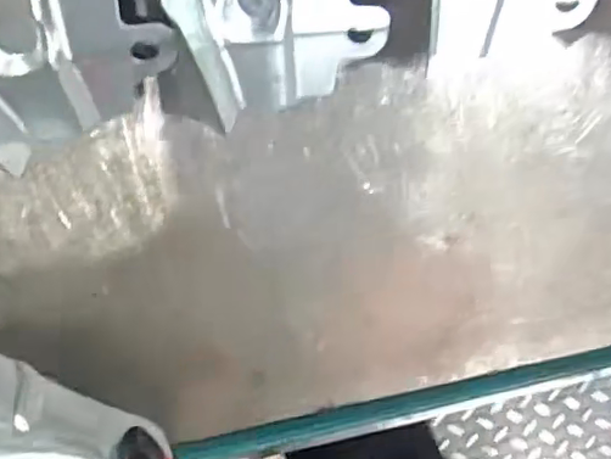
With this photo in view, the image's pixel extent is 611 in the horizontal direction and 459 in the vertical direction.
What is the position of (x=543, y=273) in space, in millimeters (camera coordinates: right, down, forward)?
(180, 31, 526)

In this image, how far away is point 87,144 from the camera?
45.8 centimetres

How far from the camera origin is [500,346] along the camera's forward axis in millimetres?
534

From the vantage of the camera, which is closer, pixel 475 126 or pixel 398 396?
pixel 475 126

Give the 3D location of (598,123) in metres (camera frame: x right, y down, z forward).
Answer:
(0.218, -0.080, 0.502)

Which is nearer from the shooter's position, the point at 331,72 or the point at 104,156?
the point at 331,72

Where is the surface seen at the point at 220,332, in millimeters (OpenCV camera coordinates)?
(-65, 76, 527)

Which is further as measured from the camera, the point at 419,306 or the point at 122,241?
the point at 419,306

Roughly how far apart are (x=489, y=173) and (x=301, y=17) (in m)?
0.203

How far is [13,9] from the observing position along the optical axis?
327 mm

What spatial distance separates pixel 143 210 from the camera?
18.47 inches

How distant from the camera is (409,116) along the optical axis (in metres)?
0.483

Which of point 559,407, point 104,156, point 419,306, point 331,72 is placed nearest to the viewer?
point 331,72

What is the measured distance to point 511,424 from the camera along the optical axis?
0.949m

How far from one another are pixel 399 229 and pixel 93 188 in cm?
22.4

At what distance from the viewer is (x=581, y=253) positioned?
0.523 m

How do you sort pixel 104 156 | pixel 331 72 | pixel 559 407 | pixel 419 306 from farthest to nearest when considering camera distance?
pixel 559 407
pixel 419 306
pixel 104 156
pixel 331 72

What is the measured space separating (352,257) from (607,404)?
1.942 ft

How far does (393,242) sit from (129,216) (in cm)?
19.4

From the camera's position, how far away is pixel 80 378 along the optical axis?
52.2cm

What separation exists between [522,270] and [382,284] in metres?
0.106

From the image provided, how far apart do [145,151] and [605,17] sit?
316 millimetres

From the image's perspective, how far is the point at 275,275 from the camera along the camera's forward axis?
51.7 cm
